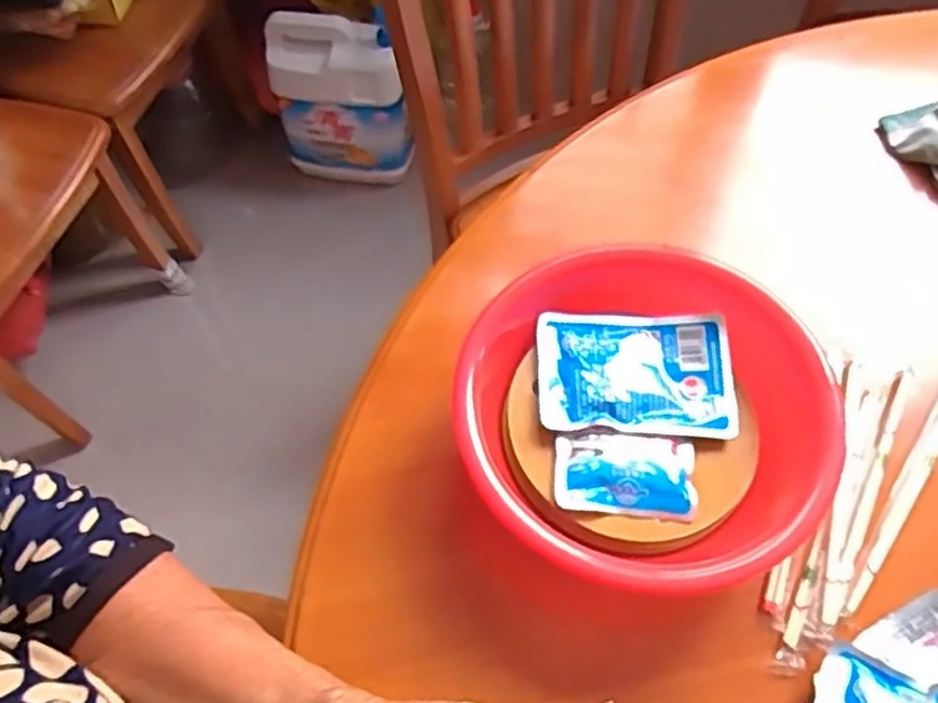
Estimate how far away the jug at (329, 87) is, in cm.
150.0
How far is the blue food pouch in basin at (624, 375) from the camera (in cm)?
51.3
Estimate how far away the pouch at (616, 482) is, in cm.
48.3
